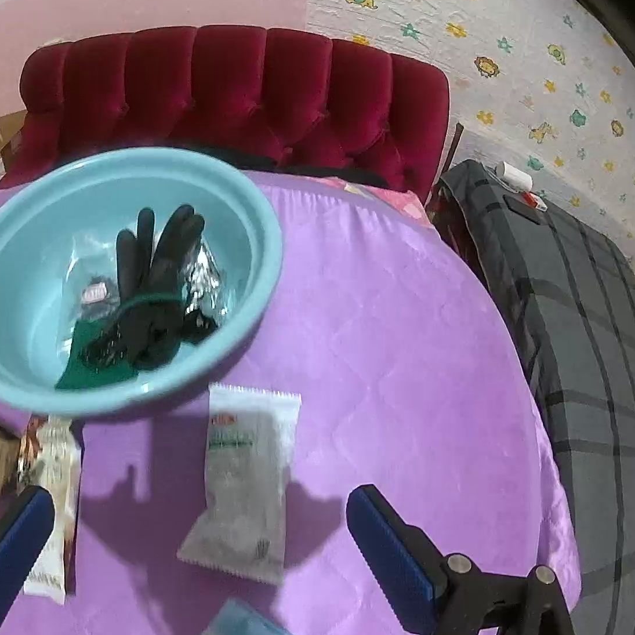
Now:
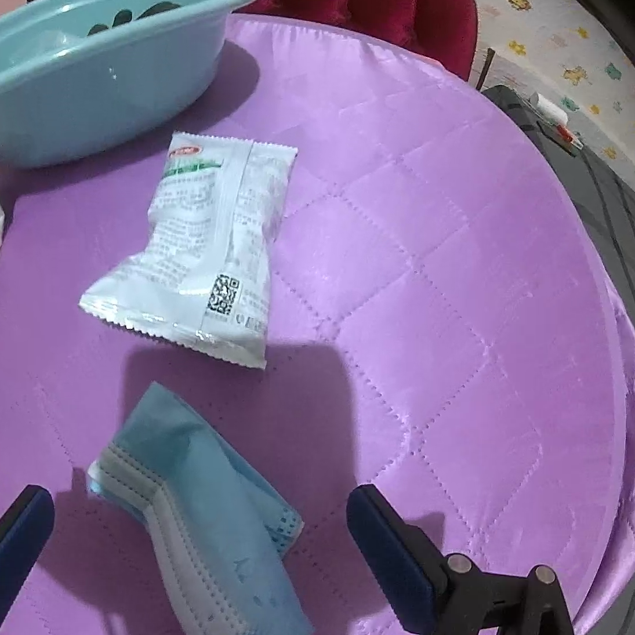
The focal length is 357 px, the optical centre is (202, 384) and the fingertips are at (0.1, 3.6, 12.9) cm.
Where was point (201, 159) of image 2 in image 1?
[238, 434]
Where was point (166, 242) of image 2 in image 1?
[223, 510]
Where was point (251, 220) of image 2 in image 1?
[275, 494]
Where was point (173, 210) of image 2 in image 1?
[223, 481]
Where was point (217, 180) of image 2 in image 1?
[251, 457]
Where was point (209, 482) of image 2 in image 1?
out of view
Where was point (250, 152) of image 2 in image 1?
[270, 419]
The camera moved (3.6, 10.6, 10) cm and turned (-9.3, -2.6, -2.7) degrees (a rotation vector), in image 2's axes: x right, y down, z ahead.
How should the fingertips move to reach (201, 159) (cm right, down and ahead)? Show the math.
In image 1: (238, 434)
Lens distortion: too large to triangulate
Estimated depth ~ 15.1 cm
Right of the camera ~ -0.1 cm
Down from the camera ~ -11.1 cm
From the fingertips = (right, down, depth) - fingertips = (-0.1, -11.1, 15.1) - (0.1, 3.6, 12.9) = (-0.2, -14.7, 2.2) cm
Is that point where the fingertips would close? no
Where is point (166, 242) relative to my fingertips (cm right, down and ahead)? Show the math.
In image 1: (223, 510)
Lens distortion: too large to triangulate
Estimated depth ~ 13.6 cm
Right of the camera ~ -1.5 cm
Down from the camera ~ -5.8 cm
From the fingertips = (right, down, depth) - fingertips = (-1.5, -5.8, 13.6) - (0.1, 3.6, 12.9) = (-1.6, -9.4, 0.7) cm
Is that point where the fingertips would close? no
